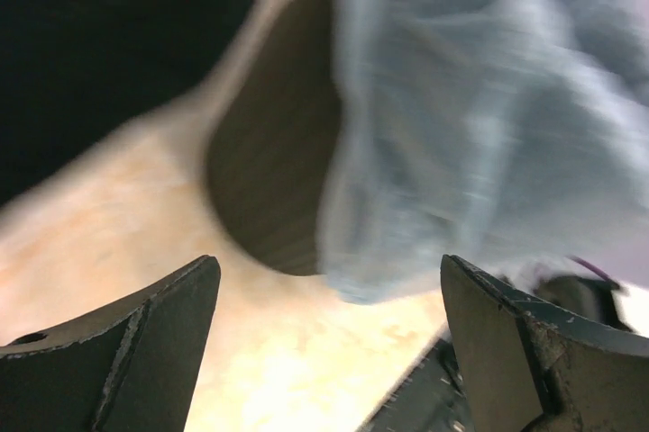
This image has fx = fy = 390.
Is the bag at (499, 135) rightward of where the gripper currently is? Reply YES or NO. YES.
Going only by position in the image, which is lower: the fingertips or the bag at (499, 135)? The fingertips.
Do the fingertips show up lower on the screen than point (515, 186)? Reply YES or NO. YES.
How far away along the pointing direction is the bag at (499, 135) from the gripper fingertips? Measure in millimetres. 28 mm.
